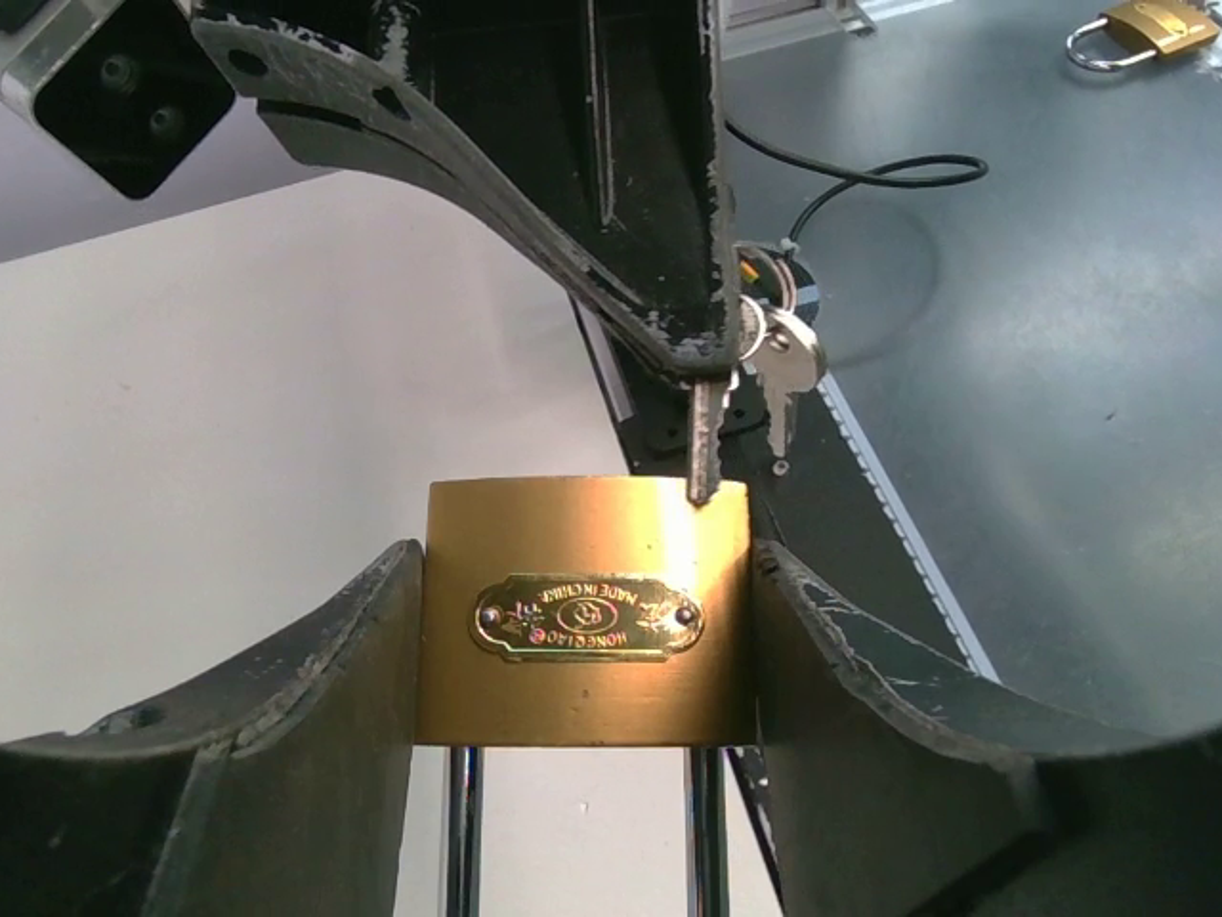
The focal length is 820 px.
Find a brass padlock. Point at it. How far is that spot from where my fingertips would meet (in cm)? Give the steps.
Where the fingertips would meet: at (591, 559), depth ≈ 14.9 cm
Brass padlock: at (587, 621), depth ≈ 13.3 cm
Ahead = object depth - fingertip depth = 13.3 - 14.9 = -1.6 cm
Right of the fingertips ≈ -0.1 cm
Down from the fingertips ≈ 0.8 cm
Total distance = √(ahead² + right² + down²) = √((-1.6)² + (-0.1)² + 0.8²) = 1.8 cm
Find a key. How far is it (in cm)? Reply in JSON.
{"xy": [789, 358], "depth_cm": 16.8}
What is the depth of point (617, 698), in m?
0.130
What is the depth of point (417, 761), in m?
0.399
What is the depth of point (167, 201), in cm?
67.6
